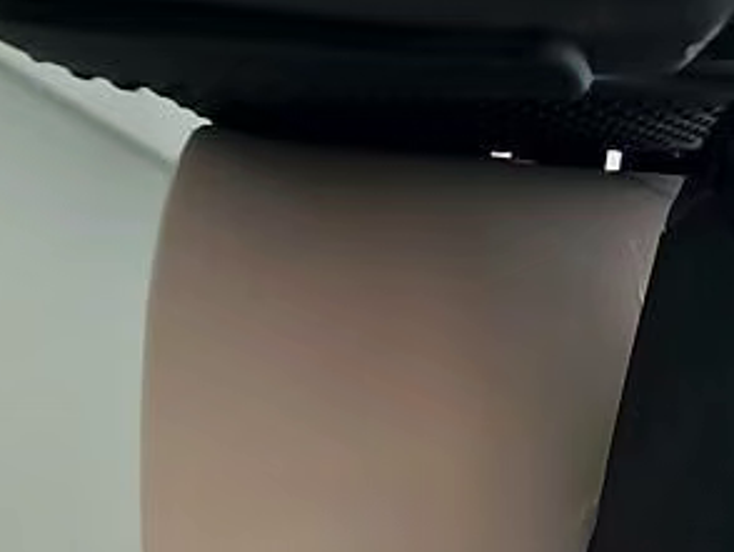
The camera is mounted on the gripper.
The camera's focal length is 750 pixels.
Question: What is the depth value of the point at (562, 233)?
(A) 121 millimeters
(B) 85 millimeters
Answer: B

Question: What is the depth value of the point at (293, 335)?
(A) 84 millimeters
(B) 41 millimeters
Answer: A

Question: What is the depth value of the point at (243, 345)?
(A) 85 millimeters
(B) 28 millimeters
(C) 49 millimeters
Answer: A

